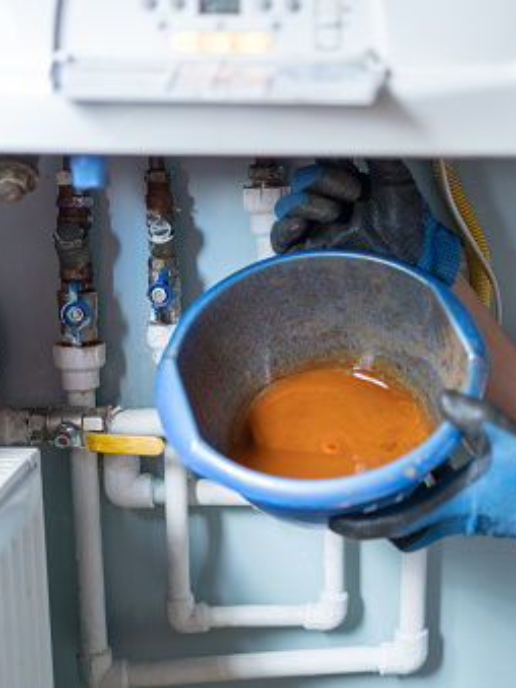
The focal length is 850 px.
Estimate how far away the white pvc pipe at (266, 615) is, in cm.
116.9
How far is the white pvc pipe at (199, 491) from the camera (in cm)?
113.3
